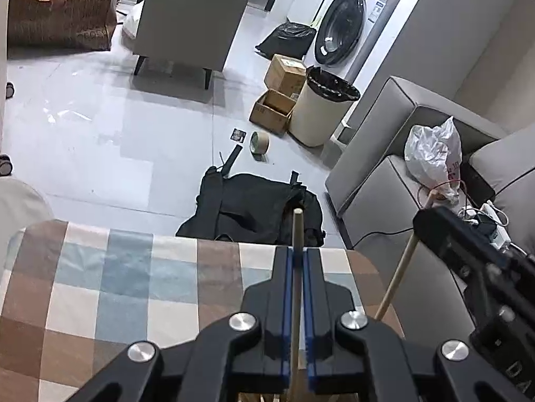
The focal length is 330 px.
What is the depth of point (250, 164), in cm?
119.6
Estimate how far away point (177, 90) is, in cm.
136.9
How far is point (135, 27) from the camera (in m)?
1.430
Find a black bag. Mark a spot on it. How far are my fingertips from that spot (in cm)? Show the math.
Where the fingertips would meet: pixel (294, 263), depth ≈ 13.1 cm
Black bag: pixel (243, 208), depth ≈ 91.0 cm
Forward = object depth − fingertip depth = 91.0 − 13.1 = 77.9 cm
Right of the fingertips ≈ -14.6 cm
Down from the fingertips ≈ 5.0 cm
Straight-line distance = √(forward² + right² + down²) = √(77.9² + (-14.6)² + 5.0²) = 79.4 cm
